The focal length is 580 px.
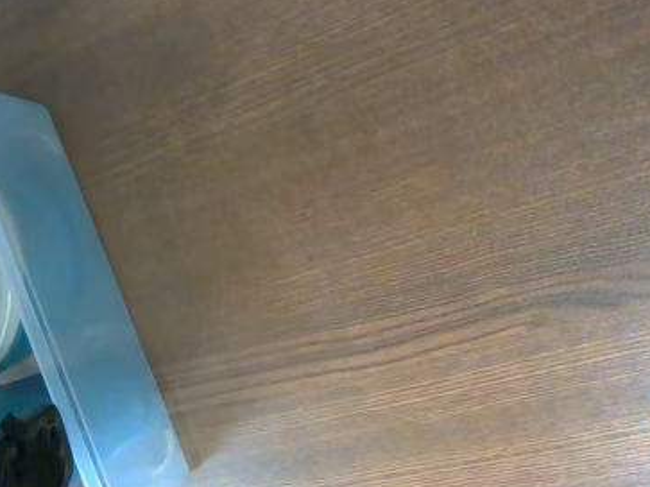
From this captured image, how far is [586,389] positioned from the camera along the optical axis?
1.090ft

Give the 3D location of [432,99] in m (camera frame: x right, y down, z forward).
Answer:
(0.065, -0.086, 0.342)

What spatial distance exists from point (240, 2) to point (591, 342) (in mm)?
301

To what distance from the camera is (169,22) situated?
15.40 inches

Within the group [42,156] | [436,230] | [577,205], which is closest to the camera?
[577,205]

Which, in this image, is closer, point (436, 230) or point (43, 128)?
point (436, 230)

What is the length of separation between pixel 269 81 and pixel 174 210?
110mm

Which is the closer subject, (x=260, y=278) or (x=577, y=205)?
(x=577, y=205)

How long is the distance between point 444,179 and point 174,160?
18.4 centimetres

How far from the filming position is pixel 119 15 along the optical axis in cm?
40.2

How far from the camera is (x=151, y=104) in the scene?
40.1 centimetres

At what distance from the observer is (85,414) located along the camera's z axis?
1.128ft

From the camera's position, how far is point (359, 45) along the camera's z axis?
1.157 feet

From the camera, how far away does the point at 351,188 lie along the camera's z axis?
0.36 meters

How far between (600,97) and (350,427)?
251 mm

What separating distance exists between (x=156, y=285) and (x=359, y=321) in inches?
5.81

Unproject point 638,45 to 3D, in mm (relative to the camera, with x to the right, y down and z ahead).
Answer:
(171, -108, 305)

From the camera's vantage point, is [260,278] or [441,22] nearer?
[441,22]

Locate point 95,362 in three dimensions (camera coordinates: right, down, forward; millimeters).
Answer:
(-142, 74, 368)

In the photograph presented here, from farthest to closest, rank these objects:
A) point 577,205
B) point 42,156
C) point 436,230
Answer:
point 42,156 → point 436,230 → point 577,205

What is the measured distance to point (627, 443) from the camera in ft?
1.08

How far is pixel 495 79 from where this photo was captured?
1.082 feet

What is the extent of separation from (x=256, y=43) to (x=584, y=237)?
0.768ft
